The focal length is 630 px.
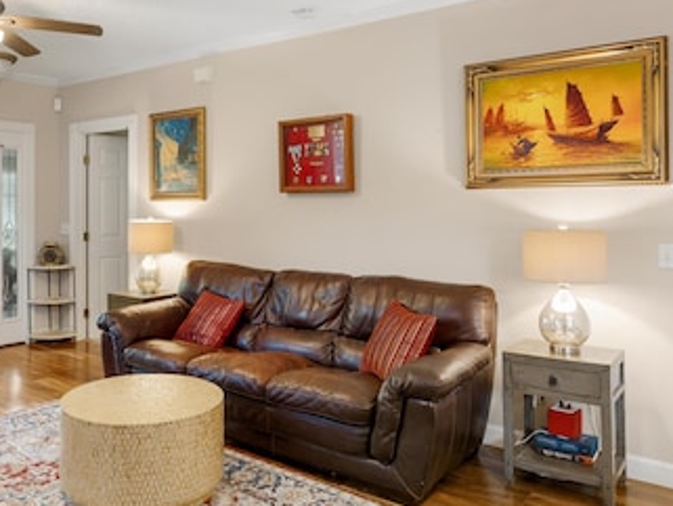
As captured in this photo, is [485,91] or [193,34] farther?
[193,34]

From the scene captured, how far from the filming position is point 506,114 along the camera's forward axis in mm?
3580

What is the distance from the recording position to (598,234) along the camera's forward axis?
314cm

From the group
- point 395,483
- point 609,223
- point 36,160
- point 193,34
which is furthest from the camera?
point 36,160

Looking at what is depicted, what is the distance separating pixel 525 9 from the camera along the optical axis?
3533 mm

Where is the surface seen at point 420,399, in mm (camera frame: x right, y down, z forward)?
(339, 627, 2833)

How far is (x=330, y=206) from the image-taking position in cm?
426

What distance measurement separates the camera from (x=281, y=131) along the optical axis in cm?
438

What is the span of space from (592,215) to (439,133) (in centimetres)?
94

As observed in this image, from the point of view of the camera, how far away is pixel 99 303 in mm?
5968

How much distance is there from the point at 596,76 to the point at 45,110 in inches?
189

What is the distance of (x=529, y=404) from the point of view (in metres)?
3.47

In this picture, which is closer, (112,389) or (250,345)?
(112,389)

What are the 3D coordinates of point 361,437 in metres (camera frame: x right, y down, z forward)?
(0.09, 0.84, 2.96)

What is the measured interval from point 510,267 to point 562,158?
2.10 ft

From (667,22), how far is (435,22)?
117cm

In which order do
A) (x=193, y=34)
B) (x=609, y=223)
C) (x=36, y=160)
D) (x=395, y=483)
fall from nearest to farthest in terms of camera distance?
(x=395, y=483)
(x=609, y=223)
(x=193, y=34)
(x=36, y=160)

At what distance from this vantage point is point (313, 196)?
4328 mm

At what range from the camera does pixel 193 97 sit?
4.90m

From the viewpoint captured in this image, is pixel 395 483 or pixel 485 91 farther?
pixel 485 91

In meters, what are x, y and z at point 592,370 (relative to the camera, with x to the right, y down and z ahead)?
(1.09, 0.51, 3.00)

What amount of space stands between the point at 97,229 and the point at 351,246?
3.08 meters

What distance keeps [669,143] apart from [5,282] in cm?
525
